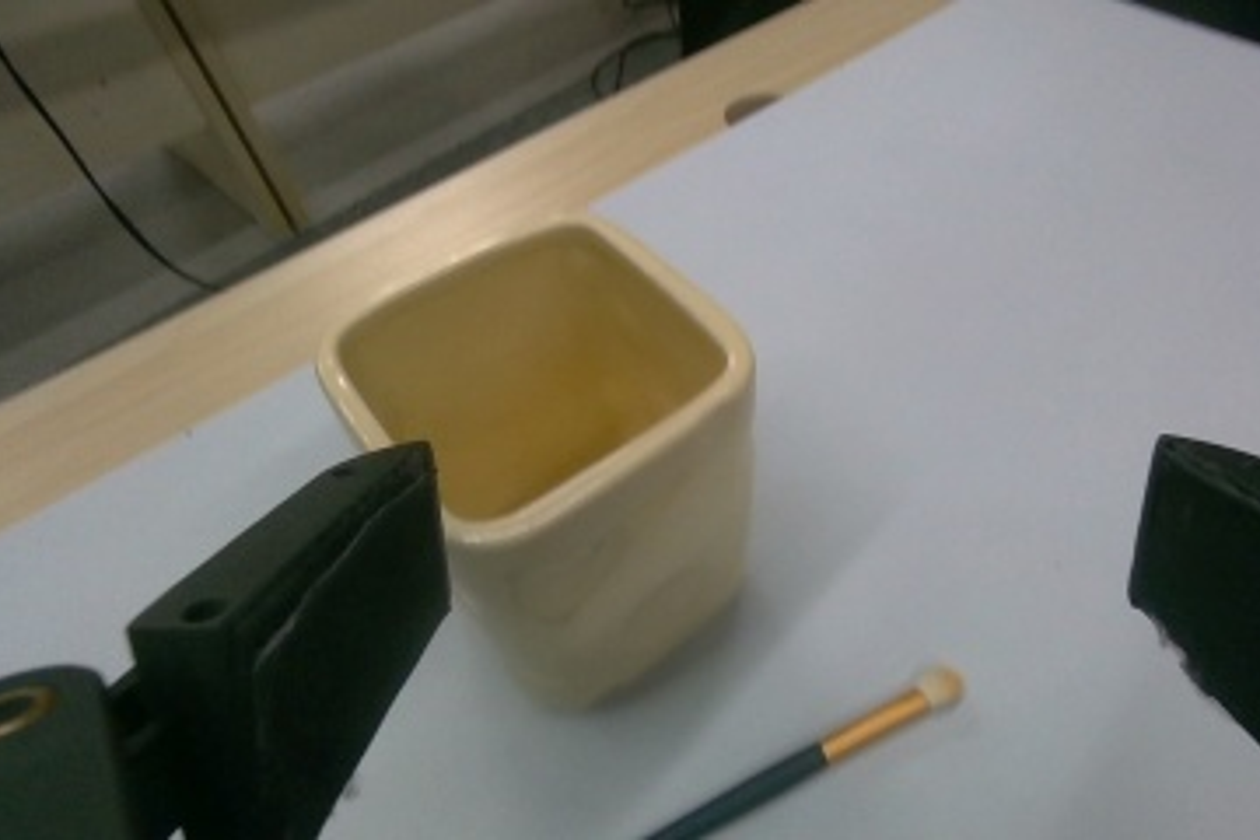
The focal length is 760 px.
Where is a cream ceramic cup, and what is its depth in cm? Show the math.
Position in the image: (551, 358)
Endpoints: (468, 261), (702, 623)
Size in pixels = sqrt((702 - 468)**2 + (623 - 261)**2) = 431 px
True size ~ 12.6 cm
Distance from the camera = focal length * true size / size in pixels = 760 * 12.6 / 431 = 22.2 cm
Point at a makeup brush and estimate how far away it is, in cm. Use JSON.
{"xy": [939, 691], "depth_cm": 22.9}
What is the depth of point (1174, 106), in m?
0.43
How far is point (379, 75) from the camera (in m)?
1.56
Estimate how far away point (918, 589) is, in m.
0.26
